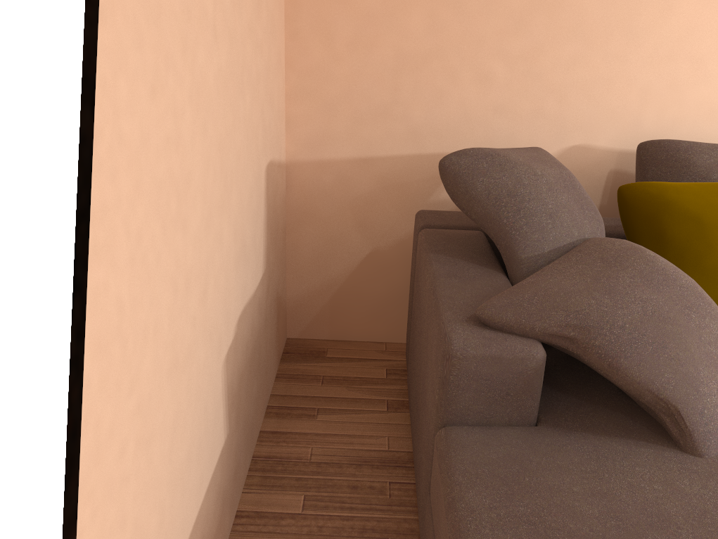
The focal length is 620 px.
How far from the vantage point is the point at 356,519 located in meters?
2.00

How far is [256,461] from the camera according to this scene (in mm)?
2248

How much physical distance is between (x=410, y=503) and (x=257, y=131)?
1347 mm

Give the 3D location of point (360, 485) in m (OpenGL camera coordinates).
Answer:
(0.00, -0.74, -2.15)

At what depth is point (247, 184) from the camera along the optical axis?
197 centimetres

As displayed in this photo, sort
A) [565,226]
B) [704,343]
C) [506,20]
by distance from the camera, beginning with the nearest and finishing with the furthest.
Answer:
[704,343] → [565,226] → [506,20]

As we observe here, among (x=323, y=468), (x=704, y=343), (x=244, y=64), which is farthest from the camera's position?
(x=323, y=468)

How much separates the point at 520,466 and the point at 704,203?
1.35 meters

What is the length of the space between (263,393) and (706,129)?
7.23 ft

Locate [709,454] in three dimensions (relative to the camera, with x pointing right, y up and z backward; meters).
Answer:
(0.80, -0.42, -1.42)

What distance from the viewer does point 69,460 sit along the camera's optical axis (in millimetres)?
881

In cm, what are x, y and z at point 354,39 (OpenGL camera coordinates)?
(-2, 97, -262)

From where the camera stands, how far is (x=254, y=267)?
2148 millimetres

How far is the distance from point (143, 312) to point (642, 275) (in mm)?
1305

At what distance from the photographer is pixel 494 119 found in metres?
2.73

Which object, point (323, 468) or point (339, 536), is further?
point (323, 468)

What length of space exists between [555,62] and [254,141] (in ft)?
4.53

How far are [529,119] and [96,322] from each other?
226cm

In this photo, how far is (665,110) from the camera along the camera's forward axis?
2.69 metres

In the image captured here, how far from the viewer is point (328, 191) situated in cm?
287

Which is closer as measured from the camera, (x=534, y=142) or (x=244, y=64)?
(x=244, y=64)

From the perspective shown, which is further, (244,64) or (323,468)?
(323,468)

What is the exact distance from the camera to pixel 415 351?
228cm
